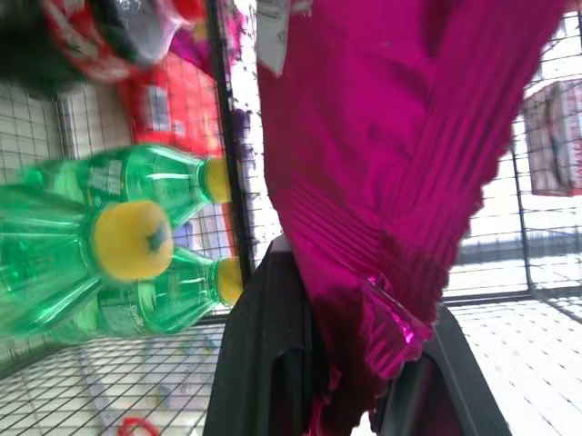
(1) Ranking the spot at (169, 133) and the spot at (446, 274) by distance from the camera, which comes out farther?
Solution: spot at (169, 133)
(2) How far do you reckon the spot at (351, 394) is from the spot at (142, 125)? In metres, please.
Solution: 0.426
(3) Camera distance of the spot at (351, 394)? In metres, please.
Solution: 0.065
(4) What is the distance between the camera and the spot at (142, 125)? In metres, please.
Solution: 0.425
(5) How far away does the spot at (364, 361) sit from the point where this was shot? In metres, please.
Solution: 0.062
